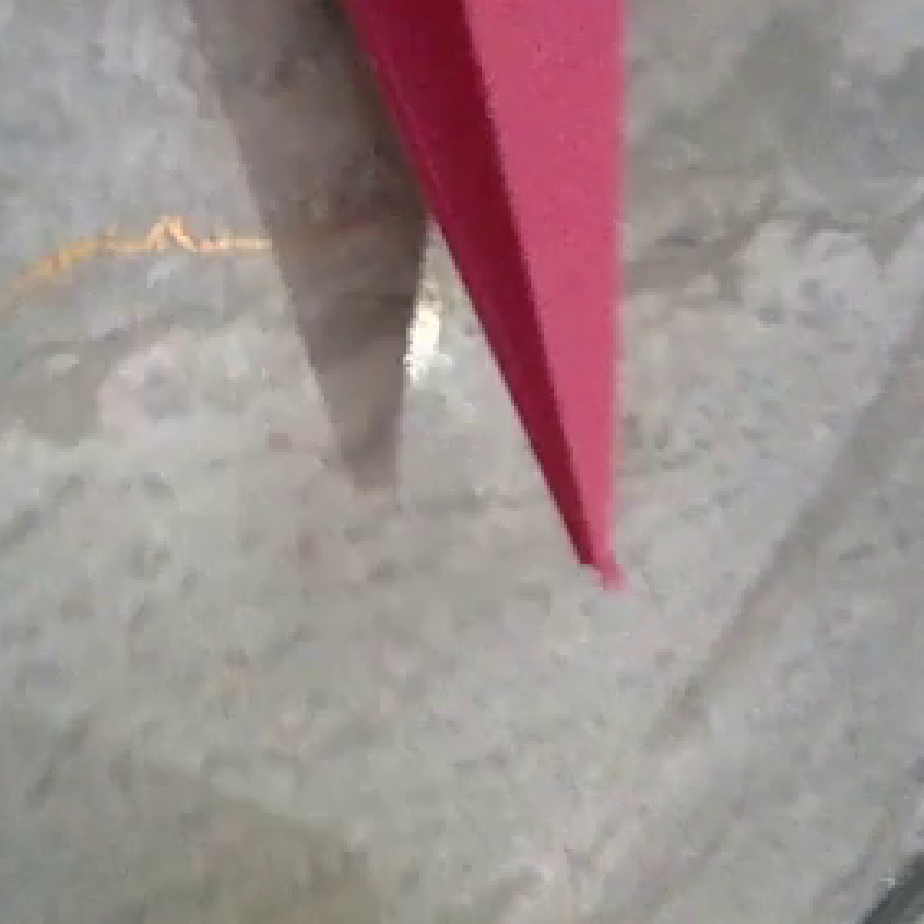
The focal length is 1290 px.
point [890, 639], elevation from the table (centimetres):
0
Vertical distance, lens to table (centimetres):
6
